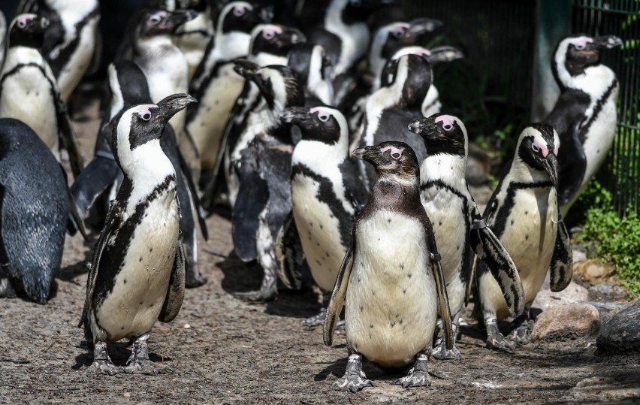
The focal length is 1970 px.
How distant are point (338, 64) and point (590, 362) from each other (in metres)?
9.25

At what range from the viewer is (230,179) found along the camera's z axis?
14703 mm

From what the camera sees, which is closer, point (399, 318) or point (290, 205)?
point (399, 318)

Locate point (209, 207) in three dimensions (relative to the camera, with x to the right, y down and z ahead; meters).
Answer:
(-0.92, 0.04, 16.44)

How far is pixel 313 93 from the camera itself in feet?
51.3

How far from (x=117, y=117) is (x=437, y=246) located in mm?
1851

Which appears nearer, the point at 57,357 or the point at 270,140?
the point at 57,357

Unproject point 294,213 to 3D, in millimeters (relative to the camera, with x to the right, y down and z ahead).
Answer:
(-153, 68, 11969)

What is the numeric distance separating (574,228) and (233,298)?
8.80ft

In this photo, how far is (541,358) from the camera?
1034 centimetres

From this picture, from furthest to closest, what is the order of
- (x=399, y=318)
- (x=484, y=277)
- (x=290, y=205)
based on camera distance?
(x=290, y=205) > (x=484, y=277) > (x=399, y=318)

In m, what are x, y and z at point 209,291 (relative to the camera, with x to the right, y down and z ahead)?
(-0.75, 0.60, 13.28)

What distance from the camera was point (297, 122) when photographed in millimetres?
11953

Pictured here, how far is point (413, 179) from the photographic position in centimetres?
916

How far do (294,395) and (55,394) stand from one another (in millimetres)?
1094

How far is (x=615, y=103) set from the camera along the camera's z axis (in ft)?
44.3

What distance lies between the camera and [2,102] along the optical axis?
15.0 metres

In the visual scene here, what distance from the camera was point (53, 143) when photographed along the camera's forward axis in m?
15.1

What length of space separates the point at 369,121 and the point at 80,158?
247 centimetres

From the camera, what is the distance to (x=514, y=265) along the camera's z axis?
10.5 m

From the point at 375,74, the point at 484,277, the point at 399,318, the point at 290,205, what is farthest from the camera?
the point at 375,74

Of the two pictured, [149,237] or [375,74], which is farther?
[375,74]

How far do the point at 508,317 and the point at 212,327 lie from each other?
1.77m
